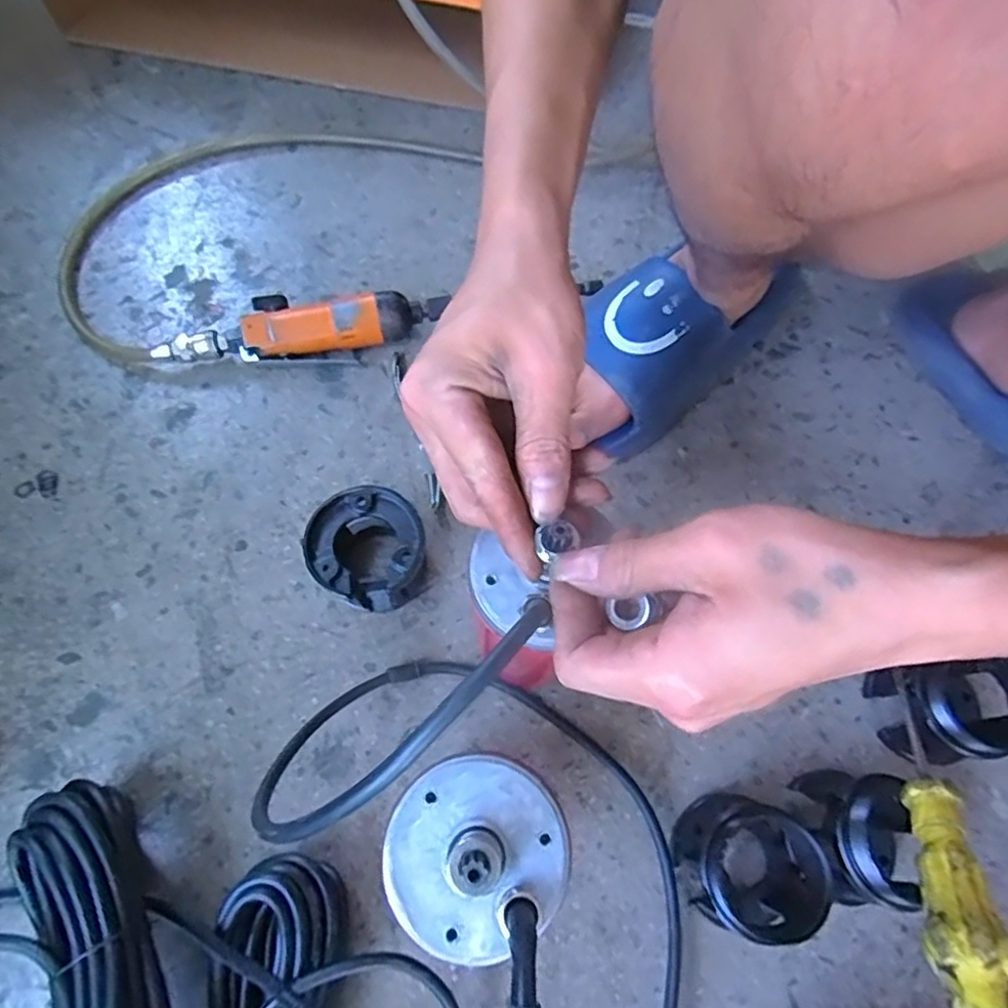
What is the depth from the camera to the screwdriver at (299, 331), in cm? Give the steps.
Opposite edges: (150, 355), (449, 297)
True size parallel to the image plane ≈ 24.9 cm
Size in pixels = √((449 - 150)² + (355 - 297)²) = 305 px
Focal length ≈ 640 px
Distance = focal length × true size / size in pixels = 640 × 24.9 / 305 = 52.2 cm
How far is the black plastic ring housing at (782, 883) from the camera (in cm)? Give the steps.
Opposite edges: (676, 864), (829, 864)
True size parallel to the image plane ≈ 9.0 cm
Size in pixels = 829 - 676 = 153 px
Distance = focal length × true size / size in pixels = 640 × 9.0 / 153 = 37.6 cm
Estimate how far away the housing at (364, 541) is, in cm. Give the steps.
Opposite edges: (369, 484), (369, 612)
True size parallel to the image plane ≈ 8.7 cm
Size in pixels = 612 - 484 = 128 px
Distance = focal length × true size / size in pixels = 640 × 8.7 / 128 = 43.5 cm
